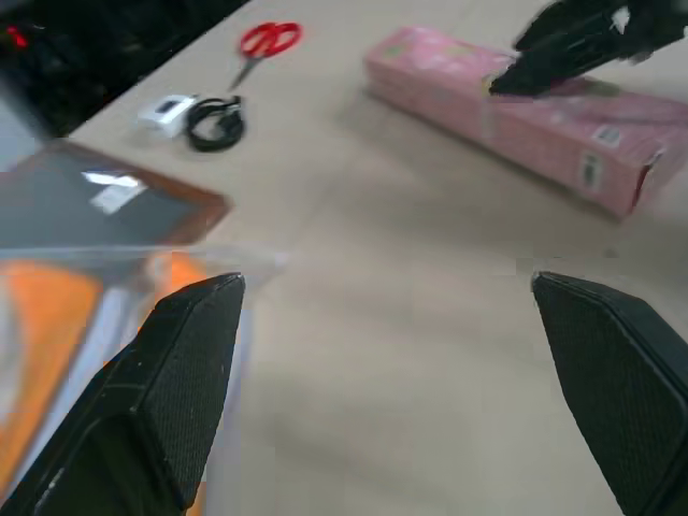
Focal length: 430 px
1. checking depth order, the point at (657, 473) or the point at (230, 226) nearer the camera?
the point at (657, 473)
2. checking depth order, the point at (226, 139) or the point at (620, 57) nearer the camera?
the point at (620, 57)
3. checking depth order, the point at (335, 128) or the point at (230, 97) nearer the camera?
the point at (335, 128)
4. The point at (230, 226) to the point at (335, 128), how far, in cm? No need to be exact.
14 cm
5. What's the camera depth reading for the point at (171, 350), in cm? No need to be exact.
6 cm
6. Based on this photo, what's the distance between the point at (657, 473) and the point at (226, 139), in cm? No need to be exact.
41 cm
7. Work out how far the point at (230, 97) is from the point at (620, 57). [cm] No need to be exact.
38 cm
